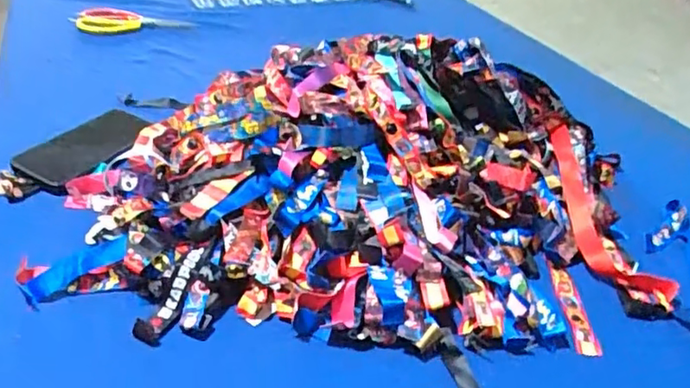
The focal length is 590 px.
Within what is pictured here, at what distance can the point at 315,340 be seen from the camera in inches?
19.43

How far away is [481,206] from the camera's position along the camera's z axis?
614mm

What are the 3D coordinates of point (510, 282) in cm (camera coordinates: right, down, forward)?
(15.3, 8.2, 55.2)

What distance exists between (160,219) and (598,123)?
2.561 feet

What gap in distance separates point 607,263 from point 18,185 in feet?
2.038

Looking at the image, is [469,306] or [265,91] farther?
[265,91]

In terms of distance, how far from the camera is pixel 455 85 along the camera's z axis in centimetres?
70.6

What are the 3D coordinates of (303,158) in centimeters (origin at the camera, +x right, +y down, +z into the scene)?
(-4.0, -3.4, 56.8)

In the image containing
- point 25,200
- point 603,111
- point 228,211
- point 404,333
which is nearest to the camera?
point 404,333

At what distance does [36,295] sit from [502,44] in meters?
1.066

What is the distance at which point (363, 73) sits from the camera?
67.6cm

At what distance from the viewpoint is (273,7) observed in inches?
50.42

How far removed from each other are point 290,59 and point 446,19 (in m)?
0.720

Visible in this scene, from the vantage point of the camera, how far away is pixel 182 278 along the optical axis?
0.499 m

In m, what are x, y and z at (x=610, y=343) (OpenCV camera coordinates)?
(0.239, 0.135, 0.540)

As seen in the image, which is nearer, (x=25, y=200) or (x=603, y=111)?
(x=25, y=200)

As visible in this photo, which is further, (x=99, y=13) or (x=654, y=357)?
(x=99, y=13)

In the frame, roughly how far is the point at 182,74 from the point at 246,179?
47.0cm

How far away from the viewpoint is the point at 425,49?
68.5 cm

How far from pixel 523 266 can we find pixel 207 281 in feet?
0.995

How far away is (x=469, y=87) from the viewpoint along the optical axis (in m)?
0.707

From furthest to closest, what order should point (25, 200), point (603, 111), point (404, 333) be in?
point (603, 111), point (25, 200), point (404, 333)

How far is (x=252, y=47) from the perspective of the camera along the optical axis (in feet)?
3.197
